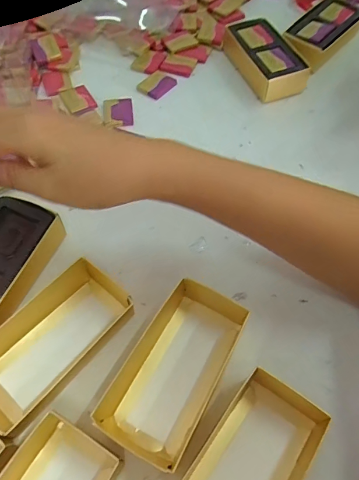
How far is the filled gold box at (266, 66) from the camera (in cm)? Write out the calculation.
Edges: (238, 22), (292, 95)
Actual size ~ 10.9 cm
Apparent size = sqrt((292 - 238)**2 + (95 - 22)**2) = 91 px
Focal length ~ 380 px
Depth = focal length * actual size / apparent size = 380 * 10.9 / 91 = 45.5 cm
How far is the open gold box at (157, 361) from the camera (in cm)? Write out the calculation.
Edges: (220, 294), (128, 451)
Actual size ~ 13.0 cm
Apparent size = sqrt((220 - 128)**2 + (451 - 294)**2) = 182 px
Depth = focal length * actual size / apparent size = 380 * 13.0 / 182 = 27.1 cm
